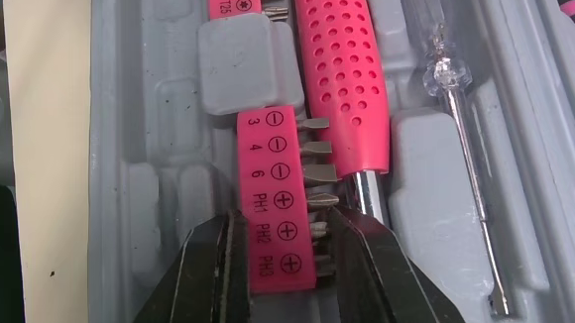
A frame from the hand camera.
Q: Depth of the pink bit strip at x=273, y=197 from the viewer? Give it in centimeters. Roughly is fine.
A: I'd say 10 cm.
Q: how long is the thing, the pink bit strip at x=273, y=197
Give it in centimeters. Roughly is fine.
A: It's 5 cm long.
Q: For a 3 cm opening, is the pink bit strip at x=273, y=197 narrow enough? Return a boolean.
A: True
